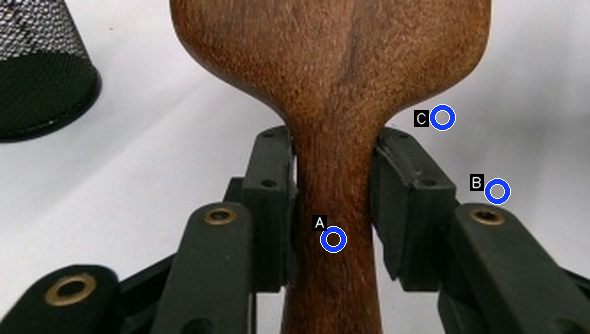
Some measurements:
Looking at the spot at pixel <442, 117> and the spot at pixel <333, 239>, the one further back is the spot at pixel <442, 117>.
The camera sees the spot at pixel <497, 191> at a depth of 8.1 inches.
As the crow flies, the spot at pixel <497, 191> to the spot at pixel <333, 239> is 6.2 inches.
